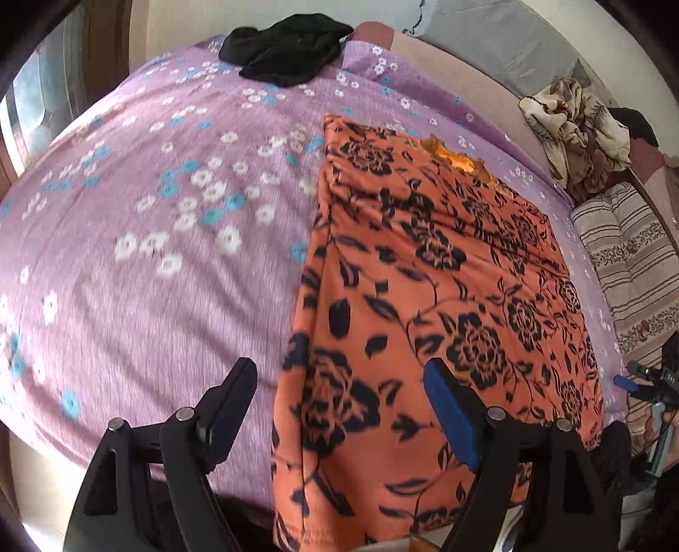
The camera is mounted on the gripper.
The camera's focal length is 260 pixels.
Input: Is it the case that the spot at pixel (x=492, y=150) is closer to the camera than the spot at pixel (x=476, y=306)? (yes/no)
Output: no
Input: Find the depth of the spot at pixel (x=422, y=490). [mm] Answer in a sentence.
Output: The estimated depth of the spot at pixel (x=422, y=490) from the camera is 134 mm.
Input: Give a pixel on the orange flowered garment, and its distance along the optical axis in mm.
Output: (x=425, y=306), 210 mm
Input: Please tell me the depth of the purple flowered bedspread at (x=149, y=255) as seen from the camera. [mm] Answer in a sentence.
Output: The camera sees the purple flowered bedspread at (x=149, y=255) at a depth of 161 mm.
